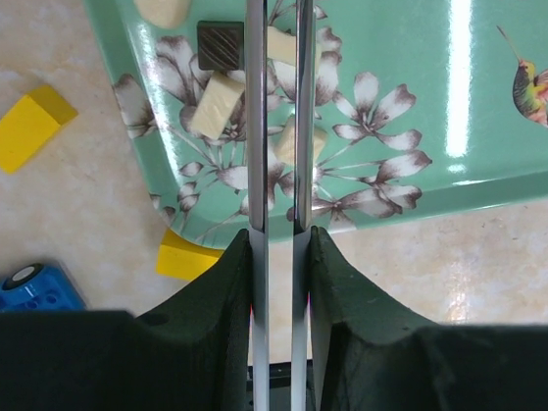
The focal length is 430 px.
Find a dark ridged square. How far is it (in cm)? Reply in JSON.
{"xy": [219, 33], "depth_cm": 22.6}
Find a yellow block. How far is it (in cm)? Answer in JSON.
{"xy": [40, 114], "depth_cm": 23.9}
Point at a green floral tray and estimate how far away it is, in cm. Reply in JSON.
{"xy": [470, 127], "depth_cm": 26.4}
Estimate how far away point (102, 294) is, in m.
0.323
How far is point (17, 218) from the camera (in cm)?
29.4
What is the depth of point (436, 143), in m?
0.269
